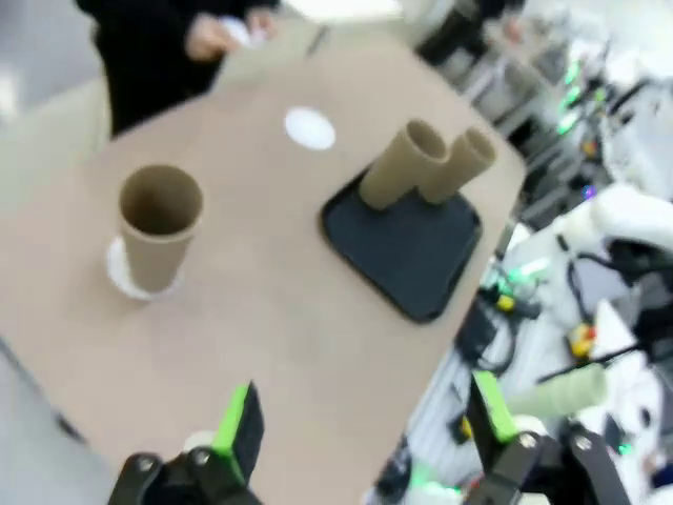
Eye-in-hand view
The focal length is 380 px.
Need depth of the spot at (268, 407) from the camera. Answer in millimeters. about 440 mm
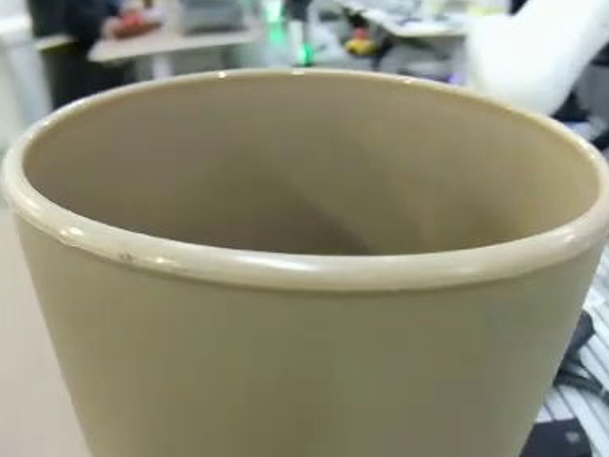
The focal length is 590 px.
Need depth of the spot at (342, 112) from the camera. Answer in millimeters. about 115 mm
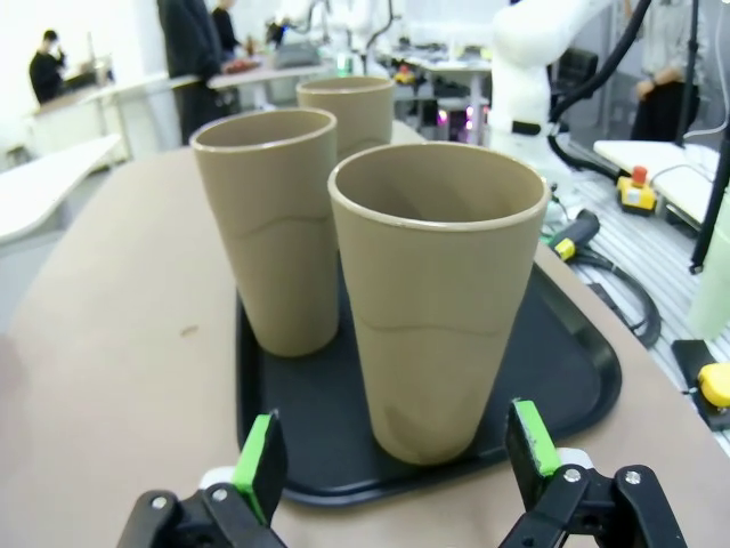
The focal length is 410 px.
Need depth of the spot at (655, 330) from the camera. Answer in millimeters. about 482 mm
